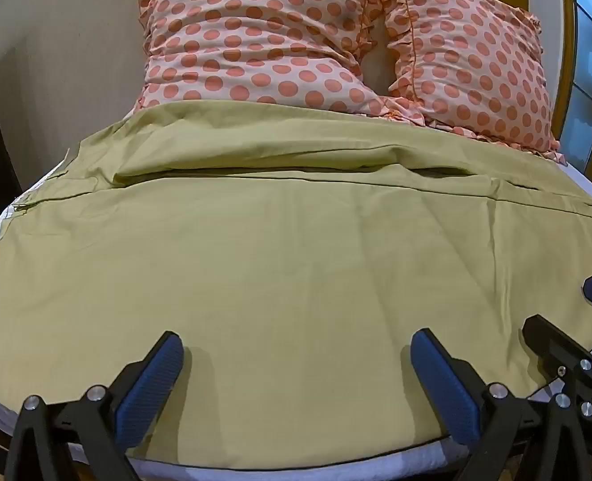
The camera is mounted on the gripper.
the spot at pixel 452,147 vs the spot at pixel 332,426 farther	the spot at pixel 452,147
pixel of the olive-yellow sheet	282,254
